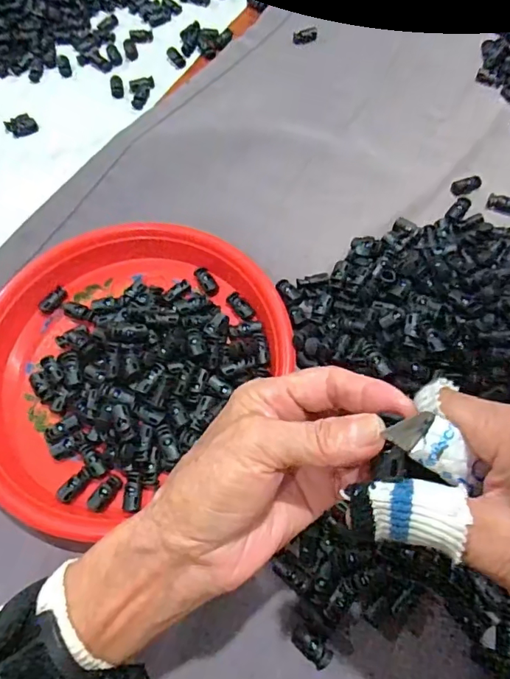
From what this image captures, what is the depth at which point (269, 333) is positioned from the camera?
1.299ft

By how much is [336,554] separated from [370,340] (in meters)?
0.154

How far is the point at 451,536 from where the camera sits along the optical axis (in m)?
0.176

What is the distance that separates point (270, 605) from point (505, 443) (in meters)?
0.221

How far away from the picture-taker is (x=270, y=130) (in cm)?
52.2

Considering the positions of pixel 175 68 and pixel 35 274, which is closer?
pixel 35 274

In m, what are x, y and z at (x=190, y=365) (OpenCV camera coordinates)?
(-0.050, 0.020, 0.376)

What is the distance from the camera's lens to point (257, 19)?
0.587m

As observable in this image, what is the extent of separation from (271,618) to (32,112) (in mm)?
558

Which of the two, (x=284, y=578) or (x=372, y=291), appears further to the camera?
(x=372, y=291)

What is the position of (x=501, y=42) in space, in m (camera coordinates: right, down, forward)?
(0.274, -0.331, 0.539)

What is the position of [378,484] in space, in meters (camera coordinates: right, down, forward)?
(0.048, 0.057, 0.190)

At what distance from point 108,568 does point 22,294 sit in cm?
28.1

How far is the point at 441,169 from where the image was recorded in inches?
18.91

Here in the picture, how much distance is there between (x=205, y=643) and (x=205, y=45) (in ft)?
1.963

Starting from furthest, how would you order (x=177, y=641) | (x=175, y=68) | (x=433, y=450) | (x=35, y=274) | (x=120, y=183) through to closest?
1. (x=175, y=68)
2. (x=120, y=183)
3. (x=35, y=274)
4. (x=177, y=641)
5. (x=433, y=450)

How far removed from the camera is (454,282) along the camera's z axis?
379mm

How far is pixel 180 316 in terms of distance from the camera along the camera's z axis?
398 millimetres

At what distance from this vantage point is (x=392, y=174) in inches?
19.25

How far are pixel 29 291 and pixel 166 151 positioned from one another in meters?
0.200

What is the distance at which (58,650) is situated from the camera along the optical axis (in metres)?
0.207

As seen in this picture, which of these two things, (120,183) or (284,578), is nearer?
(284,578)

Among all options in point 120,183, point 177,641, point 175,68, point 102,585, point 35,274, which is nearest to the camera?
point 102,585
